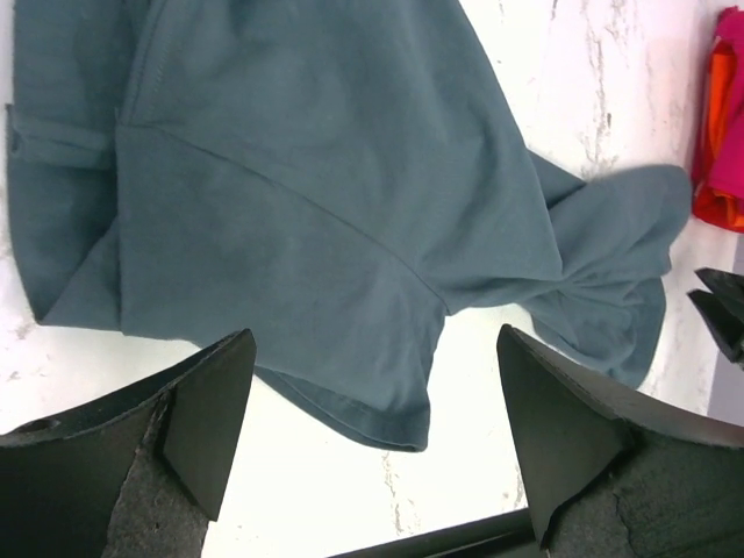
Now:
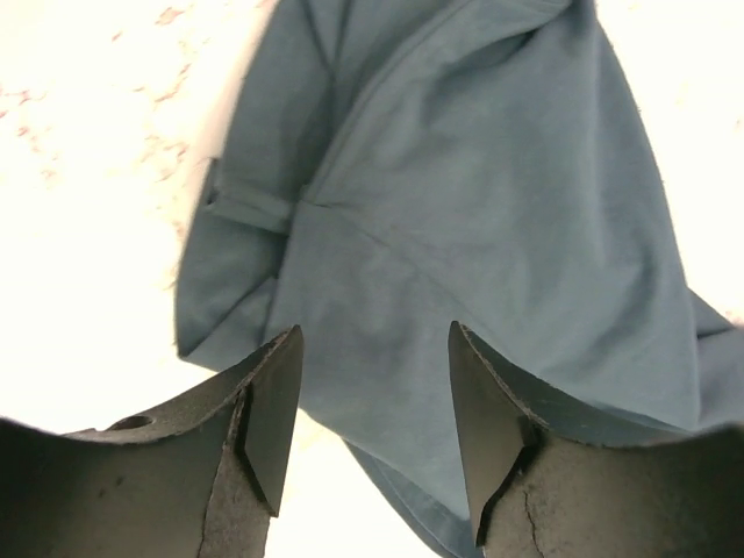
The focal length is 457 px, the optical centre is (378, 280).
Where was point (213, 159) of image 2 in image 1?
[7, 106]
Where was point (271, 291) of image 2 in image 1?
[115, 231]
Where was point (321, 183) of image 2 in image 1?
[132, 105]
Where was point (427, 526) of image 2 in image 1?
[347, 422]
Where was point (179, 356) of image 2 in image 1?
[37, 321]
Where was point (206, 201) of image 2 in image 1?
[12, 150]
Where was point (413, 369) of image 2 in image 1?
[288, 277]
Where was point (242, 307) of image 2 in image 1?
[89, 253]
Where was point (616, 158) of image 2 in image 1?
[438, 39]
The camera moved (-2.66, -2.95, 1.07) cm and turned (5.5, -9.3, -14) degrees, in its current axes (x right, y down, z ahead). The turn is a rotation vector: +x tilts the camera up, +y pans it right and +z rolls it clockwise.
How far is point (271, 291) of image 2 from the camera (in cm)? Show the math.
Match in image 1: (115, 231)
Lens distortion: small
Corrected for the turn = (115, 231) rotated by (-5.5, 9.3, 14) degrees = (220, 228)
Parallax in y = 228 - 291 = -63 px
Pixels from centre = 228 - 280 = -52 px
Depth = (focal length * move down - pixels from centre * move ahead) / parallax = (457 * (-2.95) - (-52) * 1.07) / (-63) = (-1348.15 - (-55.64)) / (-63) = -1292.51 / (-63) = 20.5 cm
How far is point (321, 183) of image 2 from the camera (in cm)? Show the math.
Match in image 1: (132, 105)
Lens distortion: small
Corrected for the turn = (132, 105) rotated by (-5.5, 9.3, 14) degrees = (265, 122)
Parallax in y = 122 - 183 = -61 px
Pixels from centre = 122 - 280 = -158 px
Depth = (focal length * move down - pixels from centre * move ahead) / parallax = (457 * (-2.95) - (-158) * 1.07) / (-61) = (-1348.15 - (-169.06)) / (-61) = -1179.09 / (-61) = 19.3 cm
